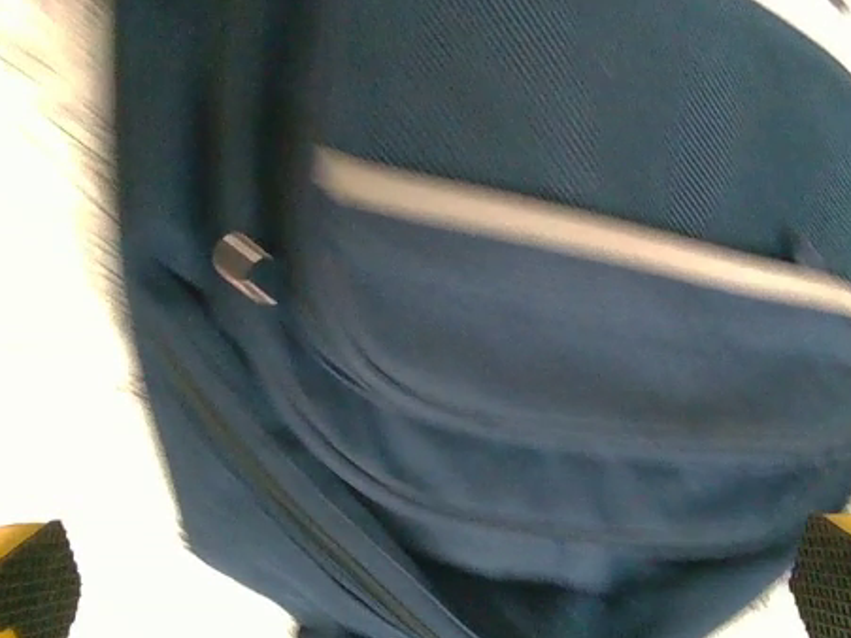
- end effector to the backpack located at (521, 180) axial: 5 inches.
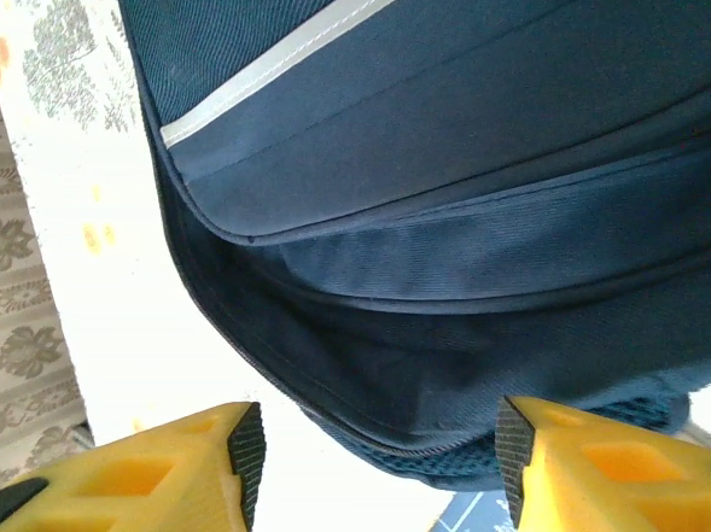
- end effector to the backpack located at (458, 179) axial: 2 inches.
